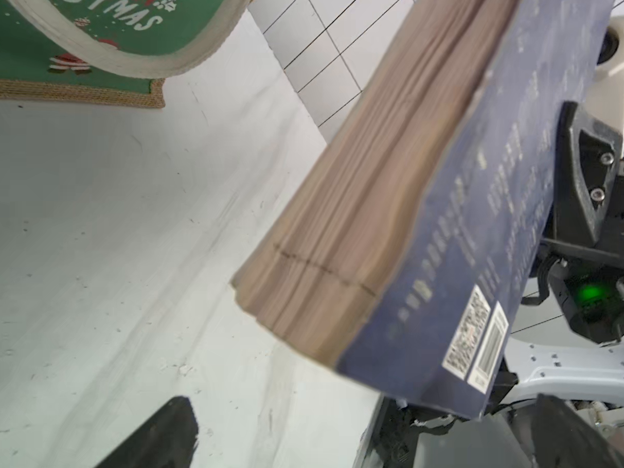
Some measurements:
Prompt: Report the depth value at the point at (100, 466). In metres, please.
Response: ~0.077 metres

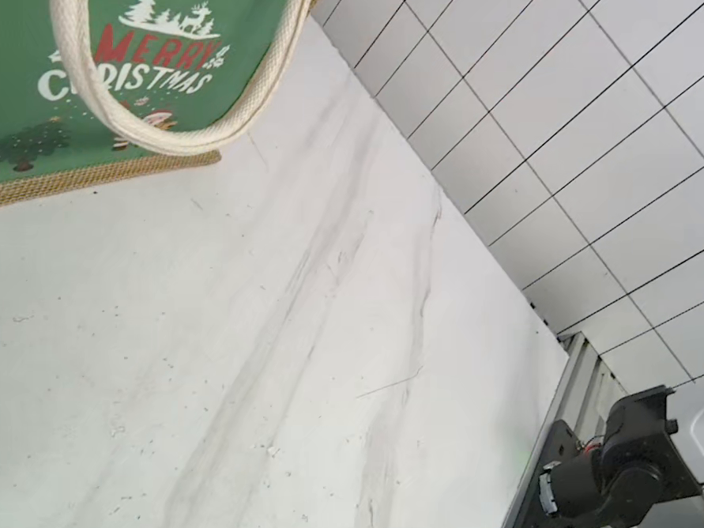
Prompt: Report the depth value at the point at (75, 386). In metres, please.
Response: ~0.315 metres

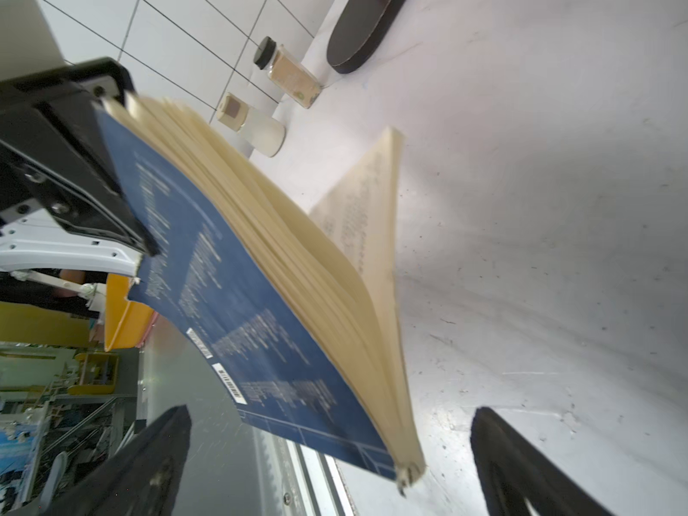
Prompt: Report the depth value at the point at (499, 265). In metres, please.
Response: ~0.224 metres

